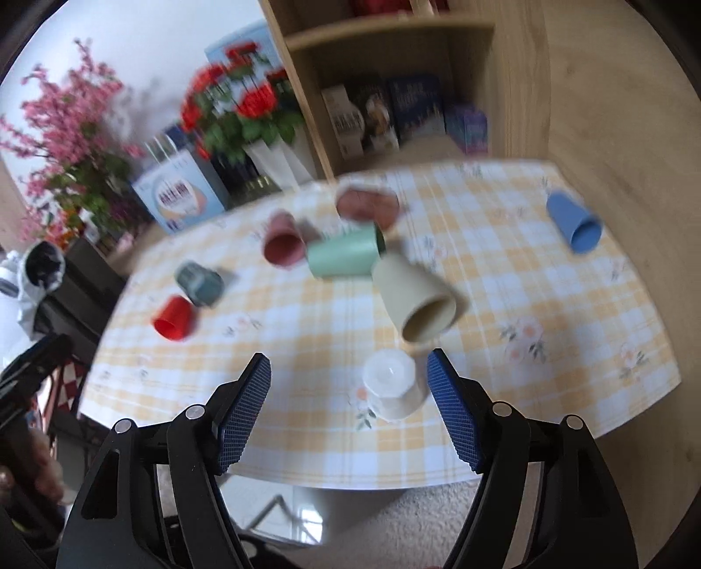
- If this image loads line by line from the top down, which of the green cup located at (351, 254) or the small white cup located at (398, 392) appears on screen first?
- the green cup
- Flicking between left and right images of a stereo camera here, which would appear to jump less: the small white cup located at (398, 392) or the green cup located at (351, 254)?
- the green cup
